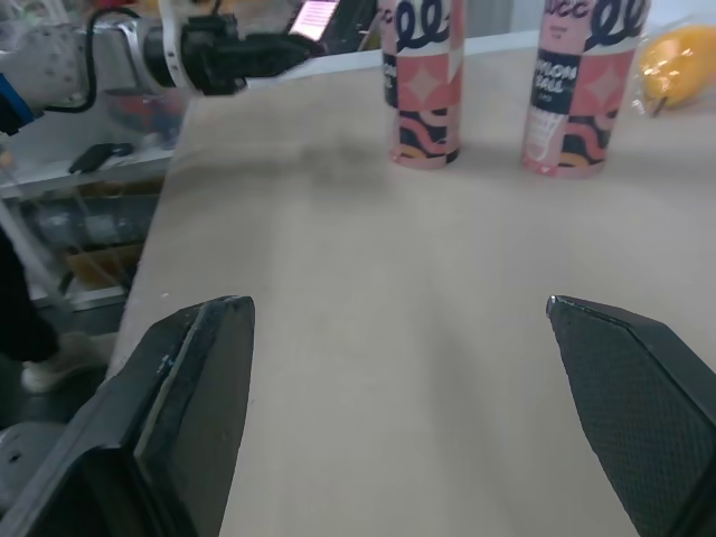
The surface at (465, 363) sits 210mm from the camera.
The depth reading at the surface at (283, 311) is 252mm.
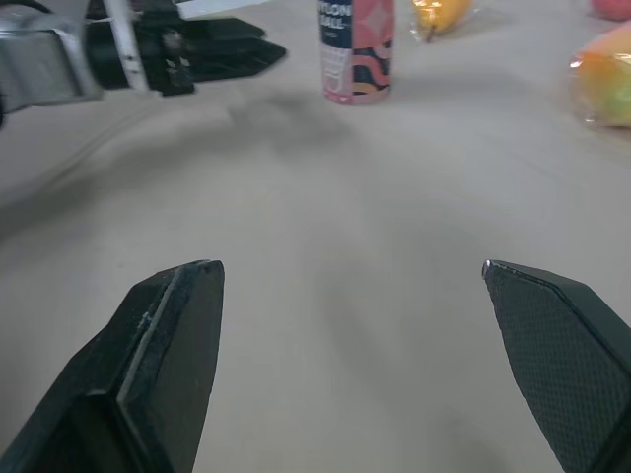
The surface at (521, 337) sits 85mm from the camera.
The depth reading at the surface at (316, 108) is 355mm.
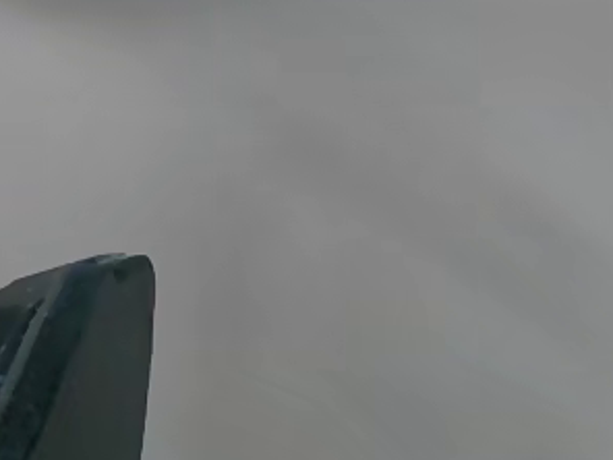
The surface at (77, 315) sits 75mm from the camera.
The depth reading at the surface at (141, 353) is 96mm.
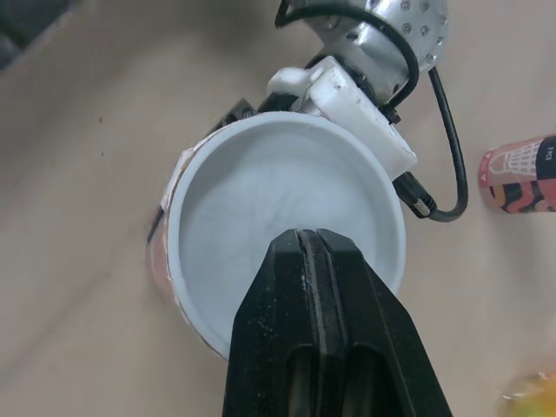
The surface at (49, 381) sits 171mm from the camera.
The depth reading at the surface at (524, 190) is 284mm.
